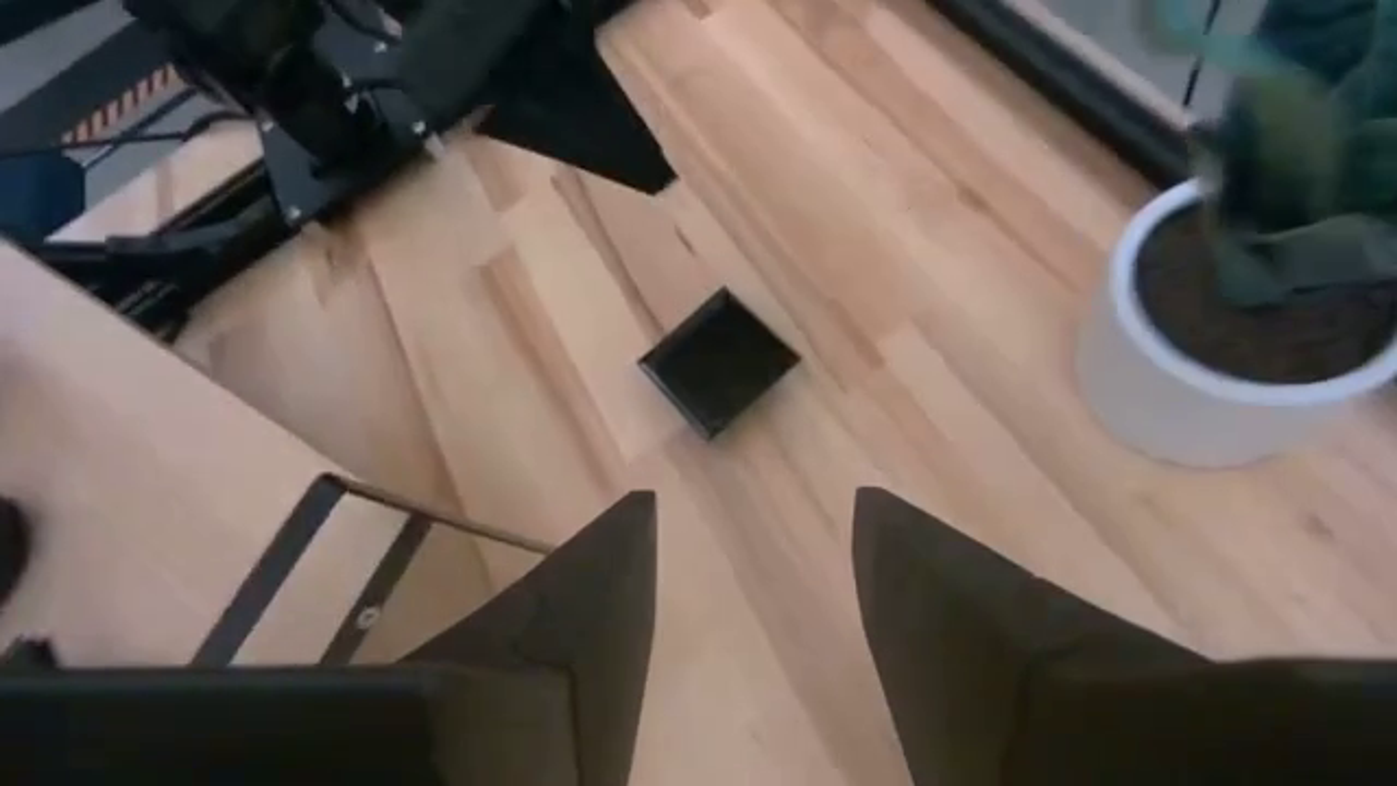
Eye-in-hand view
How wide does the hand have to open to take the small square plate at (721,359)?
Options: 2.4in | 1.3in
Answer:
2.4in
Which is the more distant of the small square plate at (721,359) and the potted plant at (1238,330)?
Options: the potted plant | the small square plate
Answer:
the small square plate
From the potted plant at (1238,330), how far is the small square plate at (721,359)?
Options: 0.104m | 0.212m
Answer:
0.212m
